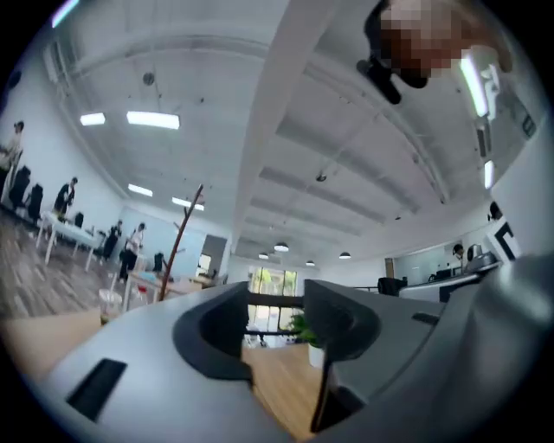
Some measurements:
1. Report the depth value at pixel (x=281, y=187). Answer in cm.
Looks like 393.5cm.
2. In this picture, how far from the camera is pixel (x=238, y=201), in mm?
I'd say 2008mm.
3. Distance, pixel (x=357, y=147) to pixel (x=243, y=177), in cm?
Estimated: 245.7cm.
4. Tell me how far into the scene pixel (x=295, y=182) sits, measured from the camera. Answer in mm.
3722mm from the camera.
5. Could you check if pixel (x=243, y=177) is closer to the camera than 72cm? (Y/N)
N
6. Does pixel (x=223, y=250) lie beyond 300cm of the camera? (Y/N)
Y
